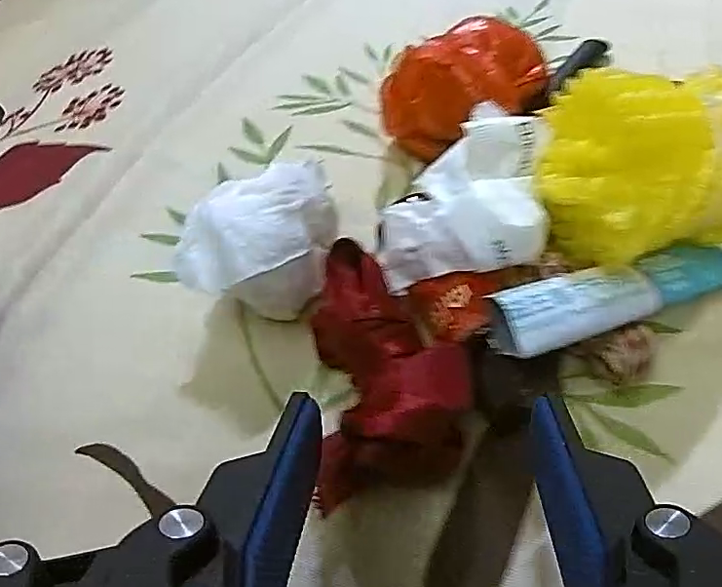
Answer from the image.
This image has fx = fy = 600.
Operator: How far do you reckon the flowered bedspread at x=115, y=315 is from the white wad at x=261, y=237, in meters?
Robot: Somewhere around 0.070 meters.
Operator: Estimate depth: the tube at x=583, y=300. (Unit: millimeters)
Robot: 134 millimeters or so.
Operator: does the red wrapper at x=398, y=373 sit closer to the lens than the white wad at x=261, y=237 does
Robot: yes
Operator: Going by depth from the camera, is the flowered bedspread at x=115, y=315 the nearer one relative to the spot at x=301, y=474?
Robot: no
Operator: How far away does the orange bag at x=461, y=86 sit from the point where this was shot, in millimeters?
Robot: Its depth is about 187 millimeters.
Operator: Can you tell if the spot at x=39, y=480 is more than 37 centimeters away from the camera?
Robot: no
